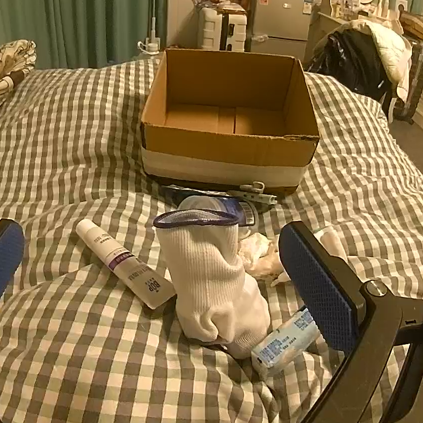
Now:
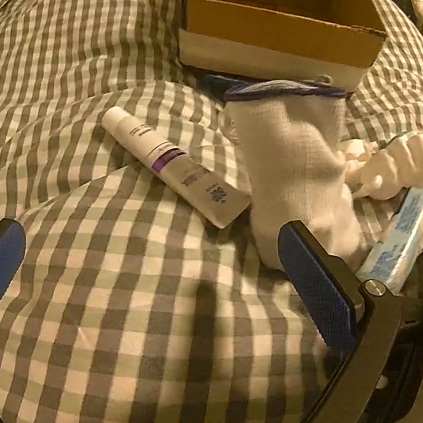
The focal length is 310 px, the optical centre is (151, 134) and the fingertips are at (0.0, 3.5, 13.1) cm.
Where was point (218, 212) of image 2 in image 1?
[151, 298]
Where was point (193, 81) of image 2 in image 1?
[155, 187]
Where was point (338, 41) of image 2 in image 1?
[274, 149]
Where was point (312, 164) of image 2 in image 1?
[210, 270]
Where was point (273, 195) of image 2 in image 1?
[185, 290]
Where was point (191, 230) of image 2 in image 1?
[132, 309]
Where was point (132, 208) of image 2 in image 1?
[93, 293]
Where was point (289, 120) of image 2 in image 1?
[193, 242]
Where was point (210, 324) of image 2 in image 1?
[137, 368]
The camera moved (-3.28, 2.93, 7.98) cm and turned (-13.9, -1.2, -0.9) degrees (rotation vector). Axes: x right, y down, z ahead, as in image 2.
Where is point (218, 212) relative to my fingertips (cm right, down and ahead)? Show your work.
In image 1: (151, 298)
Lens distortion: significant, but it mostly cancels in the depth
Corrected for the turn = (151, 298) rotated by (13.9, 1.2, 0.9) degrees = (155, 211)
Shift in x = 155 − 218 = -63 px
Pixels from centre = 155 − 151 = 4 px
Depth = (focal length × move right − pixels from centre × move ahead) / shift = (310 × (-3.28) − 4 × 7.98) / (-63) = (-1016.8 − 31.92) / (-63) = -1048.72 / (-63) = 16.6 cm
Right of the camera ≈ 3.8 cm
Down from the camera ≈ 4.4 cm
From the fingertips = (right, down, depth) − fingertips = (3.8, 4.4, 16.6) − (0.0, 3.5, 13.1) = (3.8, 0.9, 3.5) cm
Is that point where the fingertips would close? no
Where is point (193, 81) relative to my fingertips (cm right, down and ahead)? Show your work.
In image 1: (155, 187)
Lens distortion: small
Corrected for the turn = (155, 187) rotated by (13.9, 1.2, 0.9) degrees = (161, 111)
Shift in x = 161 − 193 = -32 px
Pixels from centre = 161 − 151 = 10 px
Depth = (focal length × move right − pixels from centre × move ahead) / shift = (310 × (-3.28) − 10 × 7.98) / (-32) = (-1016.8 − 79.8) / (-32) = -1096.6 / (-32) = 34.3 cm
Right of the camera = (x − centre x) × depth / focal length = (193 − 151) × 34.3 / 310 = 4.6 cm
Down from the camera = (y − centre y) × depth / focal length = (81 − 134) × 34.3 / 310 = -5.9 cm
From the fingertips = (right, down, depth) − fingertips = (4.6, -5.9, 34.3) − (0.0, 3.5, 13.1) = (4.6, -9.4, 21.2) cm
Is that point where the fingertips would close? no
